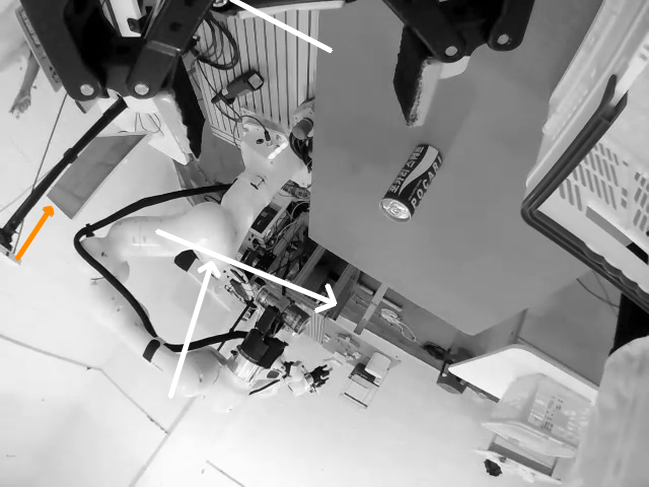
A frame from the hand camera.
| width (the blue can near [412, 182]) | 1.9 inches |
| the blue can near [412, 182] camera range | 20.9 inches |
